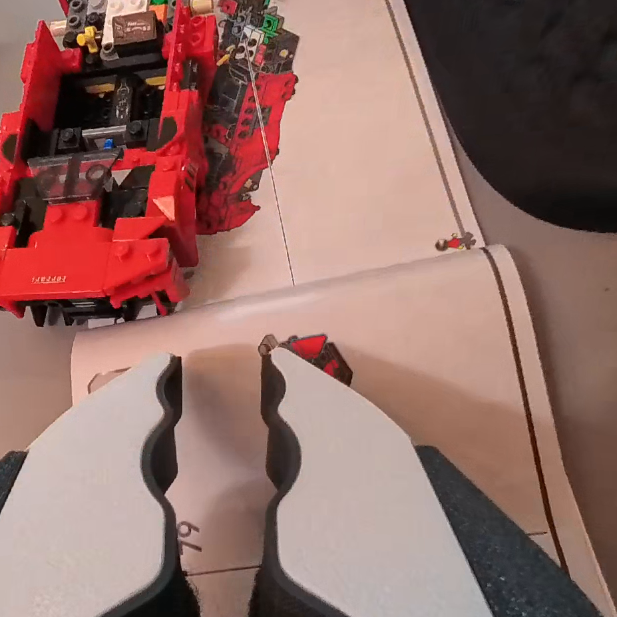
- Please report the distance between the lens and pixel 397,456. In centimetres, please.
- Maybe 9.3 cm.
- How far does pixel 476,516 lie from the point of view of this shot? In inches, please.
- I'd estimate 3.2 in.
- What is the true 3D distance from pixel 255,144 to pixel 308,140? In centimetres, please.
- roughly 1.8 cm
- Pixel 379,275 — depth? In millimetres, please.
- I'd say 162 mm.
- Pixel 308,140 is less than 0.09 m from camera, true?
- No.
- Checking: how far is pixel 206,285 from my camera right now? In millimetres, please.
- Close to 175 mm.
